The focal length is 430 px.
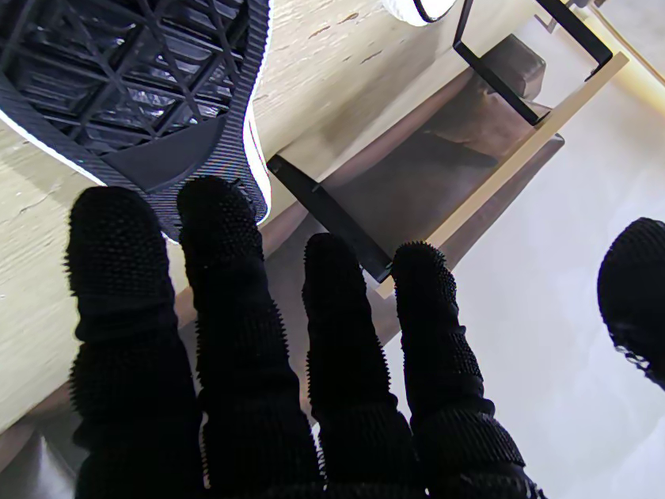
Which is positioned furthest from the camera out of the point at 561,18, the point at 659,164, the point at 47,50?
the point at 659,164

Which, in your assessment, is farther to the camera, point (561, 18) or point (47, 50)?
point (561, 18)

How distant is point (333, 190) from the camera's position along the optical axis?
23.30 inches

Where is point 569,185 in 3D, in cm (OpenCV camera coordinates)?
(37.9, -10.2, 67.8)

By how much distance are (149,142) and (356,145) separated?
447mm

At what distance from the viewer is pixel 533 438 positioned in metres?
0.526

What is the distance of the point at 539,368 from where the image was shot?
56.0cm

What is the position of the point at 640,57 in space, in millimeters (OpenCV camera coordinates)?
(635, -397, 866)

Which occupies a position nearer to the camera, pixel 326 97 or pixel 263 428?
pixel 263 428

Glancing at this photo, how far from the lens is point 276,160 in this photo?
39.5 centimetres

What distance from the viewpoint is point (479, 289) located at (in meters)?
0.583

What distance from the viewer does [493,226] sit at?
2.039 feet

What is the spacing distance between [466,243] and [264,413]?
1.845 ft

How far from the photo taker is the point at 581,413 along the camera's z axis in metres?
0.547

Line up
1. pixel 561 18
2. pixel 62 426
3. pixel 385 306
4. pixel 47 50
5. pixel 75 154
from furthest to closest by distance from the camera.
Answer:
pixel 385 306 → pixel 62 426 → pixel 561 18 → pixel 75 154 → pixel 47 50

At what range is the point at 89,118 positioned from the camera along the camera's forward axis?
0.134 m

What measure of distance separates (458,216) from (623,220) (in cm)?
45.3

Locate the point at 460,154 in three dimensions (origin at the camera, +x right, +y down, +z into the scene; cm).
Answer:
(19.6, -14.6, 65.8)

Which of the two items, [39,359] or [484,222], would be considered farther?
[484,222]

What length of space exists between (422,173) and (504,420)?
1.139 ft

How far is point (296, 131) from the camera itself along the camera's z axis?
0.393 m

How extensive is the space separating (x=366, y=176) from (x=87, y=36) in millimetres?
514

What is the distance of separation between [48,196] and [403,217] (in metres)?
0.452
